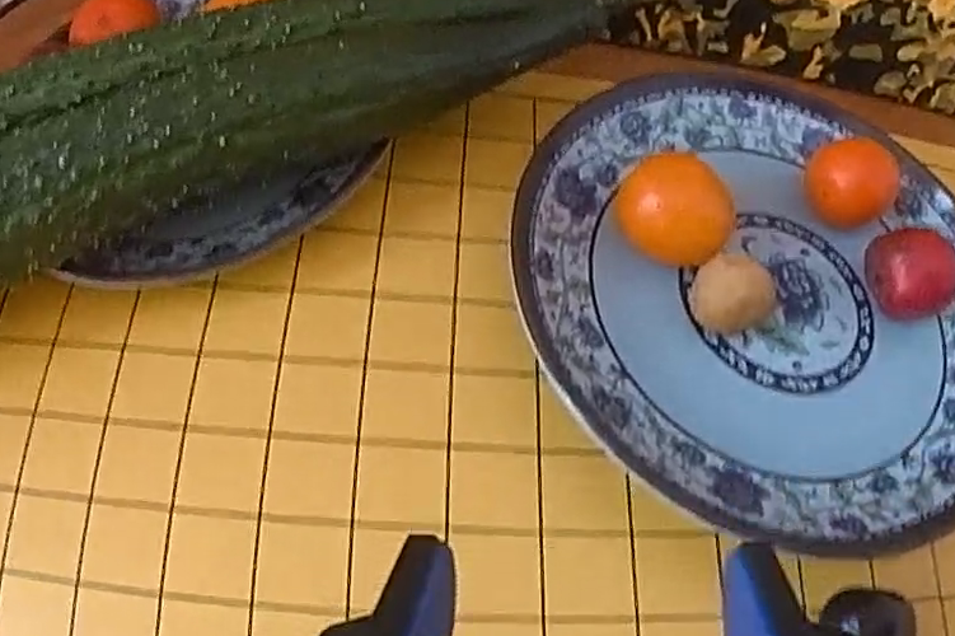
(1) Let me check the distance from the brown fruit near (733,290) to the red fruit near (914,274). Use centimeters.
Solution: 6.4 cm
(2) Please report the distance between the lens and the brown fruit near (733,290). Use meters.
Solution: 0.215 m
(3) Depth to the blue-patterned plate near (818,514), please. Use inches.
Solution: 7.8 in
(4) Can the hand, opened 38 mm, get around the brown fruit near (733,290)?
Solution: Yes
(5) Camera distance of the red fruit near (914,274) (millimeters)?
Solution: 227 mm
